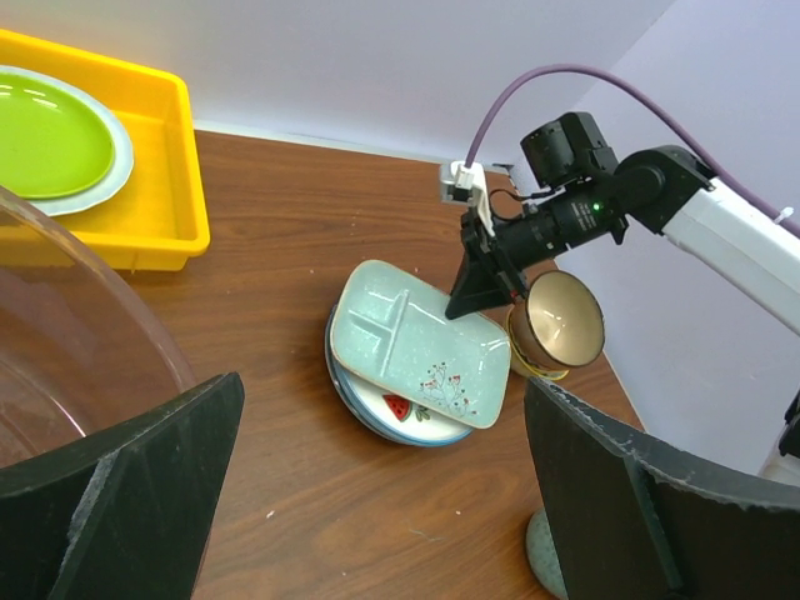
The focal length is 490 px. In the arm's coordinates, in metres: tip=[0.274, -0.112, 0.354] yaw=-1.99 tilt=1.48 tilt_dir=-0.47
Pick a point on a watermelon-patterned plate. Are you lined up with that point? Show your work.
Watermelon-patterned plate: at (398, 419)
Spot straight below the gripper: (179, 553)
Error right in the picture ~ 0.176 m
Error up in the picture ~ 0.135 m
Picture right, in the arm's axes = (cos(yaw), sin(yaw)) = (cos(-1.99), sin(-1.99)) = (-0.407, -0.913)
Picture up, in the arm's axes = (-sin(yaw), cos(yaw)) = (0.913, -0.407)
Move = error right * picture right + error up * picture up = 0.176 * (-0.407, -0.913) + 0.135 * (0.913, -0.407) = (0.052, -0.216) m
Goal = tip + move = (0.274, -0.112) + (0.052, -0.216) = (0.326, -0.328) m
Length of the move = sqrt(0.052**2 + (-0.216)**2) = 0.222 m
Lined up (within 0.02 m)? 0.222 >= 0.02, so no
